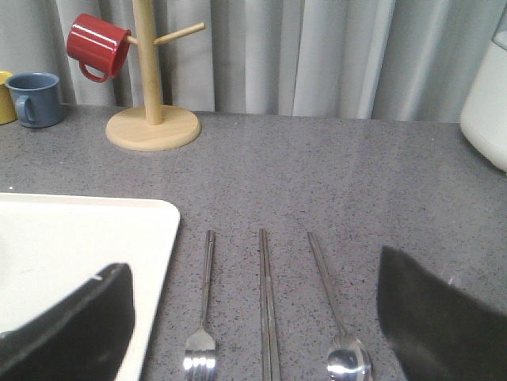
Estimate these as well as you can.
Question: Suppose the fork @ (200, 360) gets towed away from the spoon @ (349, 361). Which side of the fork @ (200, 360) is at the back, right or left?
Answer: Right

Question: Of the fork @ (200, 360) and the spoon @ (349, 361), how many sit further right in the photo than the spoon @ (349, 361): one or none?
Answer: None

